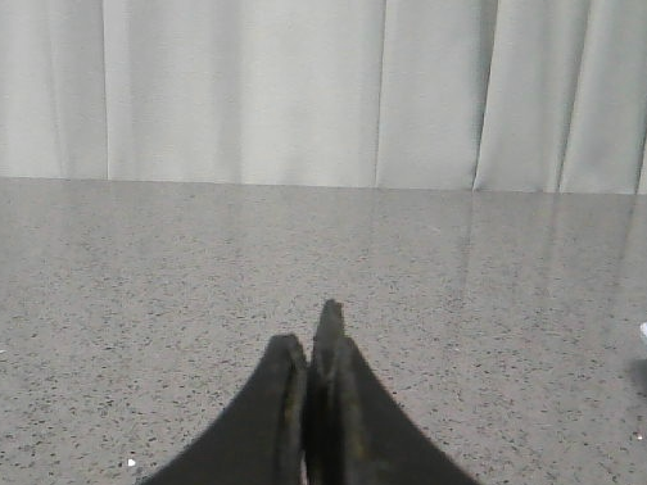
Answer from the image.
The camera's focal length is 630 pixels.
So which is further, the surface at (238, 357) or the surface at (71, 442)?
surface at (238, 357)
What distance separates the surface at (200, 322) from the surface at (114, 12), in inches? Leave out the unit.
17.8
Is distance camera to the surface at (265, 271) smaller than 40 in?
Yes
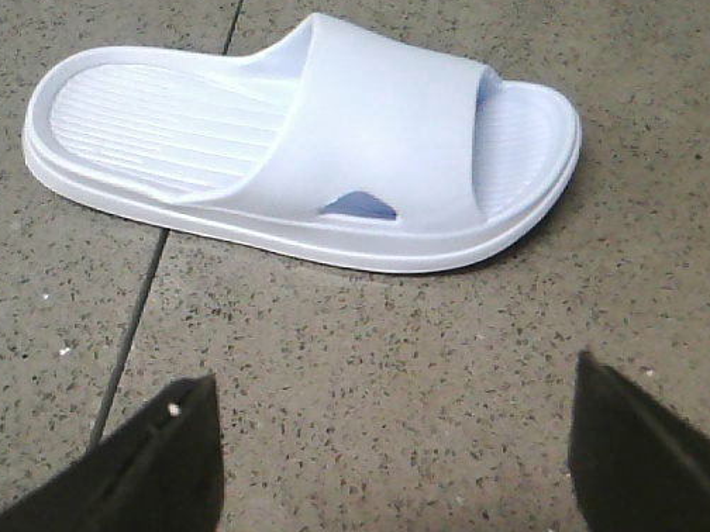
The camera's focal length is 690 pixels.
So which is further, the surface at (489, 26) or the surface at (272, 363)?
surface at (489, 26)
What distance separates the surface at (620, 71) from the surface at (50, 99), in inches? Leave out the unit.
10.9
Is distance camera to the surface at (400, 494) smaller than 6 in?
No
